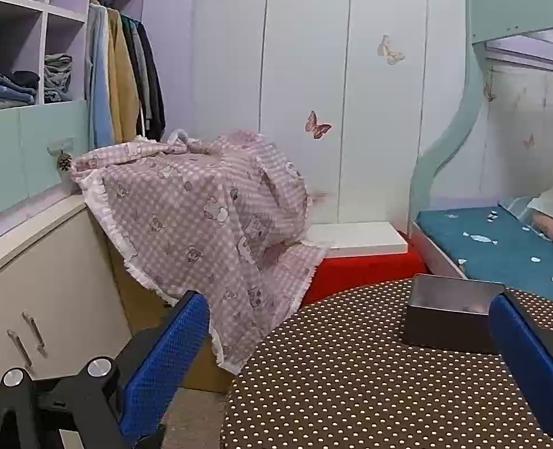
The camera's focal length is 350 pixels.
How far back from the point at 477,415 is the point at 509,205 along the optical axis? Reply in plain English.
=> It's 132.0cm deeper.
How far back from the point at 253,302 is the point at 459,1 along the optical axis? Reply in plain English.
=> It's 28.5cm deeper.
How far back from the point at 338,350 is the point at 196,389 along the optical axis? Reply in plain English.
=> It's 78.8cm deeper.
